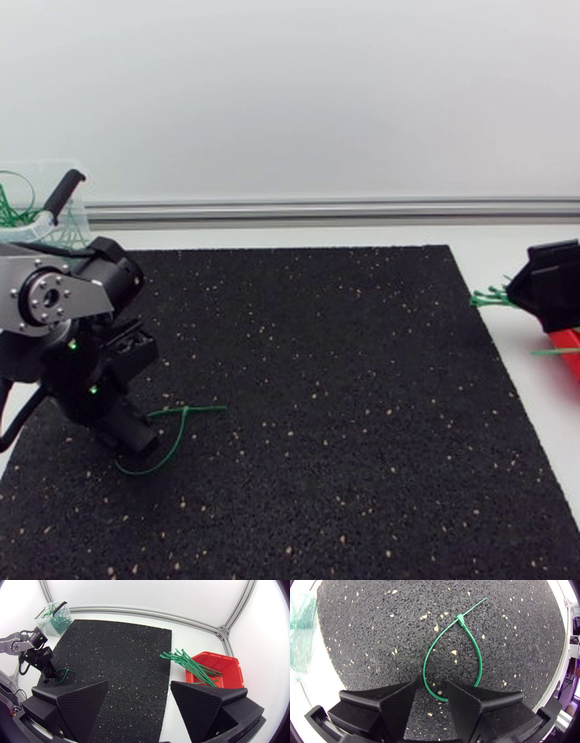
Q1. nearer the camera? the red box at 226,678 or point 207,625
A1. The red box at 226,678

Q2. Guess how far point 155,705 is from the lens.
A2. 31.3 cm

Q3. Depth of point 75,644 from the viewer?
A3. 43.4 cm

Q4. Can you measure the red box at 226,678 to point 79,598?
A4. 97.3 cm

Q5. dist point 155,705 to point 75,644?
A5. 44.5 cm

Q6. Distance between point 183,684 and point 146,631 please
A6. 42.0 cm

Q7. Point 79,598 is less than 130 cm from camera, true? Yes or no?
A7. Yes

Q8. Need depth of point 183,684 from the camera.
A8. 8.9 cm

